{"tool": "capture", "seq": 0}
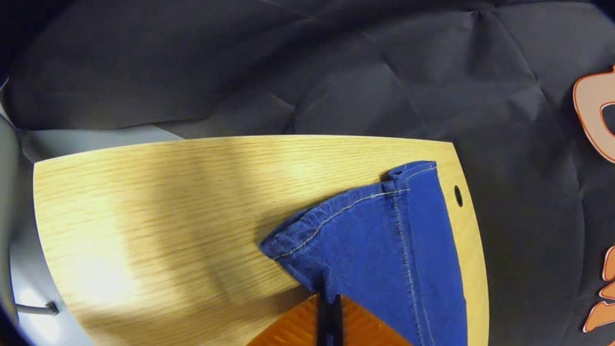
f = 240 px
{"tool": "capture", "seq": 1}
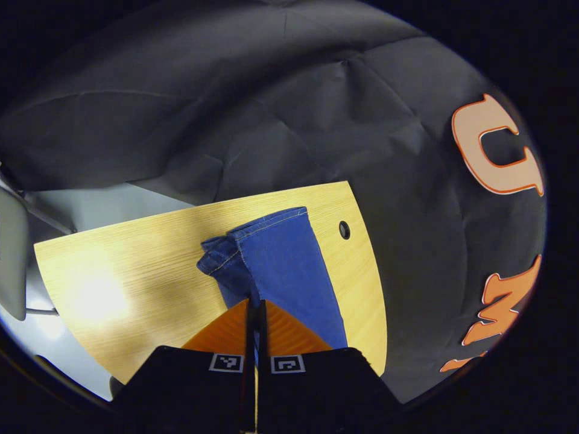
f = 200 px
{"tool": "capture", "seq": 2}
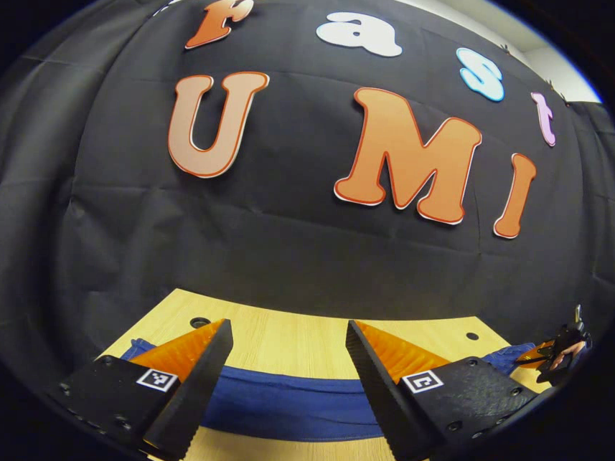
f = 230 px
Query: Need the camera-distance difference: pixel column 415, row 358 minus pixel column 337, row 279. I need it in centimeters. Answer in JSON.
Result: {"estimate_cm": -53.6}
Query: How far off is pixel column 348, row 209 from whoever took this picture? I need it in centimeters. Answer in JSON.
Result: {"estimate_cm": 54.6}
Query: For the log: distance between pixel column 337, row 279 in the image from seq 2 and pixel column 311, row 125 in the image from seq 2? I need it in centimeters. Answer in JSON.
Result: {"estimate_cm": 45.8}
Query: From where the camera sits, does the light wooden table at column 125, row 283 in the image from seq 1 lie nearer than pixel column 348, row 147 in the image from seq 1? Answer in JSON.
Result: {"estimate": true}
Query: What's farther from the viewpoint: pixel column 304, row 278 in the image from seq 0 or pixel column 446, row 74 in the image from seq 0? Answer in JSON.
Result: {"estimate": "pixel column 446, row 74 in the image from seq 0"}
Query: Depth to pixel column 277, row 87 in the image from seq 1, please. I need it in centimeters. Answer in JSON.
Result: {"estimate_cm": 48.5}
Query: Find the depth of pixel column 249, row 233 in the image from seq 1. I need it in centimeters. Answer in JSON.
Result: {"estimate_cm": 33.2}
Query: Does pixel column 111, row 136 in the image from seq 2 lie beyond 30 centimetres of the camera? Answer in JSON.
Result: {"estimate": true}
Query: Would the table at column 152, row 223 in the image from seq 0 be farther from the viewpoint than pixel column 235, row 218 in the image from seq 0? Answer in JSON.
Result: {"estimate": false}
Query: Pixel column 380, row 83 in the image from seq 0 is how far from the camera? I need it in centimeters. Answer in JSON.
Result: {"estimate_cm": 65.6}
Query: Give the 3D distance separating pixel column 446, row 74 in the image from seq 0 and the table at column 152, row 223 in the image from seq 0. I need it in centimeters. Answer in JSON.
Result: {"estimate_cm": 74.9}
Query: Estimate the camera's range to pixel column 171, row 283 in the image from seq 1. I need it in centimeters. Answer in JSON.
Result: {"estimate_cm": 21.7}
